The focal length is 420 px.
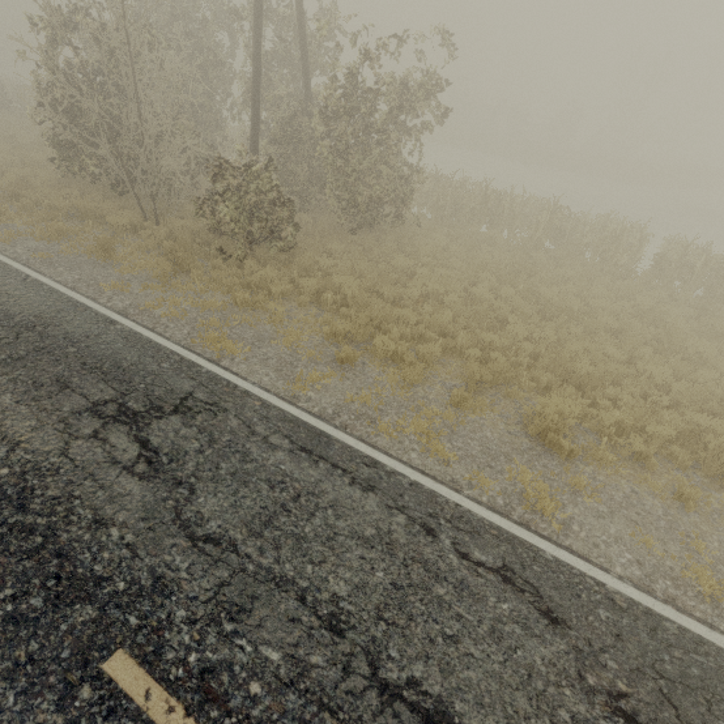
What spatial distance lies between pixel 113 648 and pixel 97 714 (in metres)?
0.47

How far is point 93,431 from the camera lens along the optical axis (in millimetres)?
5580

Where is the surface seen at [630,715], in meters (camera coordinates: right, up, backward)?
(2.43, -3.20, -3.59)

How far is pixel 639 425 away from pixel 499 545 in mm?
4098

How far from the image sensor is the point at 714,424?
742 centimetres

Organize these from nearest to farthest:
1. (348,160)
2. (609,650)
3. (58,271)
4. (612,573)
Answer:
(609,650) → (612,573) → (58,271) → (348,160)

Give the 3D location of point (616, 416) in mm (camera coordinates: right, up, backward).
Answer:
(4490, -979, -7315)

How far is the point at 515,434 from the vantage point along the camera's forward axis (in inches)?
278

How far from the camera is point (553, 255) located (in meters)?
15.9

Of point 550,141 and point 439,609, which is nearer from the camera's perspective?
point 439,609

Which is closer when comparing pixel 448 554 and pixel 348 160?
pixel 448 554

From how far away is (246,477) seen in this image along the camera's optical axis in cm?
529

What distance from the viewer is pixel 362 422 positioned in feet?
22.3

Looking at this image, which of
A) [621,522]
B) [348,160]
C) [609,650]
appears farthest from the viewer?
[348,160]

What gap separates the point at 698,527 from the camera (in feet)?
19.2

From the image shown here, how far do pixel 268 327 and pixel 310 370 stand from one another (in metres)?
1.77

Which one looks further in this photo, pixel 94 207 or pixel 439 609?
pixel 94 207

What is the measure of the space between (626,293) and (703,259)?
3.07 metres

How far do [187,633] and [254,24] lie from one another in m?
14.3

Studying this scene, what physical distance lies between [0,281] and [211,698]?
30.7ft

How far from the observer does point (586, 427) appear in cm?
747

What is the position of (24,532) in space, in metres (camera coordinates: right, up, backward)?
(-3.52, -1.79, -4.28)

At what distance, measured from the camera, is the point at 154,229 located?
12253 millimetres
